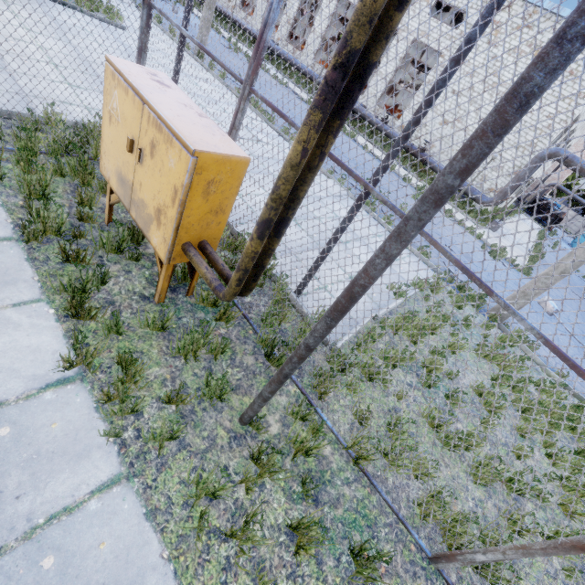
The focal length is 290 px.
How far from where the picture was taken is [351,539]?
9.42 feet

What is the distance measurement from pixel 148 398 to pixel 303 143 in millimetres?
2709

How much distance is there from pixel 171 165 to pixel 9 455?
263 cm

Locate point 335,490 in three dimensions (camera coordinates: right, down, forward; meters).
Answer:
(0.46, 2.12, 3.13)

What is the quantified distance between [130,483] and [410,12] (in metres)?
33.7

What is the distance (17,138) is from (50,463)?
4.44 meters

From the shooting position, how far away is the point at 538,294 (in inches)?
311

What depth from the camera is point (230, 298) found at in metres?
2.79

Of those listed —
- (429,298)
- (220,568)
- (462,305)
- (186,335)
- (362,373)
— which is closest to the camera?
(220,568)

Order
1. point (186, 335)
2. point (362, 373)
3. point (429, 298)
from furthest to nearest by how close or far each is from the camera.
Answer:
point (429, 298)
point (362, 373)
point (186, 335)

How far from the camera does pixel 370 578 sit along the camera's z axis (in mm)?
2596

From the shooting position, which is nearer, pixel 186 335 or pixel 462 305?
pixel 186 335

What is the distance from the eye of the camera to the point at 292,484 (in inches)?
117

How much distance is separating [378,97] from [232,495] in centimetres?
3180

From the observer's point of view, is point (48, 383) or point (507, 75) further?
point (507, 75)

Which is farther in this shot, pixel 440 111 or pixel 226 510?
pixel 440 111

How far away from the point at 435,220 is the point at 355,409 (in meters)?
12.4

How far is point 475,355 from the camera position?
261 inches

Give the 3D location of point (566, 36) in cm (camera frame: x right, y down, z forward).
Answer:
(98, -92, 105)

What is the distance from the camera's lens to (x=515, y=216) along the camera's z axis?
32.9m

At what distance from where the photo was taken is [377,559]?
103 inches

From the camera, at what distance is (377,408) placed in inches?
165

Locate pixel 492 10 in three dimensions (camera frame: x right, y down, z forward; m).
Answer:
(1.78, -2.52, 2.61)
